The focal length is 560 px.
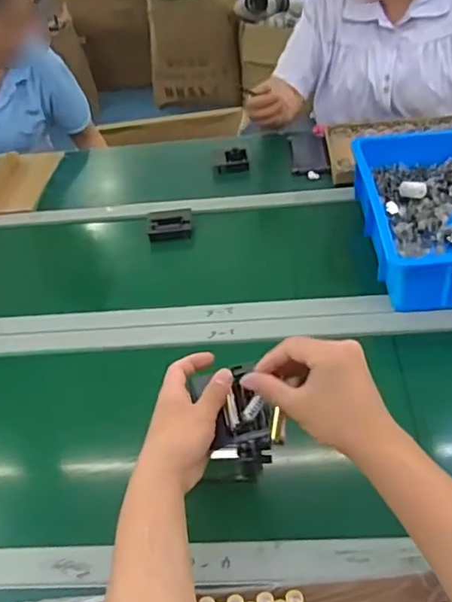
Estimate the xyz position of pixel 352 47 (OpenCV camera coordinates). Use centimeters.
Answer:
(29.5, -58.4, 138.4)

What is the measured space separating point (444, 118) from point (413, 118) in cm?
6.7

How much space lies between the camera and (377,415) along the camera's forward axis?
459 mm

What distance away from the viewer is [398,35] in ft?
4.381

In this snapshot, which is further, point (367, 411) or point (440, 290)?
point (440, 290)

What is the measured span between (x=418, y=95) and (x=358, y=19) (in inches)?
8.90

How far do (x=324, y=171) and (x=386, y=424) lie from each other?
2.660ft

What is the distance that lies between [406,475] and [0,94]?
140.5 centimetres

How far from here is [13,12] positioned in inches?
50.24

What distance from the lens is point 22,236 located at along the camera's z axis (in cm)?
134.4

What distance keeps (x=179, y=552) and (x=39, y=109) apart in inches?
53.68

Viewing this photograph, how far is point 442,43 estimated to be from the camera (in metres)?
1.302

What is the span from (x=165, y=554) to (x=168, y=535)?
1.6cm

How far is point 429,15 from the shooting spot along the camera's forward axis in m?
1.303

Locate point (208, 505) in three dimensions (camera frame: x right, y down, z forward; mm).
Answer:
(-22, 262, 691)

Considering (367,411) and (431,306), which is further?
(431,306)

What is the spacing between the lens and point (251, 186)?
1.301 metres

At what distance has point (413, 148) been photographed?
1.082 m

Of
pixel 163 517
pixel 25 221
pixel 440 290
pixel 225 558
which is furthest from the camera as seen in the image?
pixel 25 221

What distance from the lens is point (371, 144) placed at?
1072mm

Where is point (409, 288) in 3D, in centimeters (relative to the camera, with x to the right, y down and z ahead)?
(25.3, -1.4, 77.8)

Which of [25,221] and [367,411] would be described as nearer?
[367,411]

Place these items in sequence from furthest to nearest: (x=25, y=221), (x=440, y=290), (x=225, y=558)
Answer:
(x=25, y=221), (x=440, y=290), (x=225, y=558)
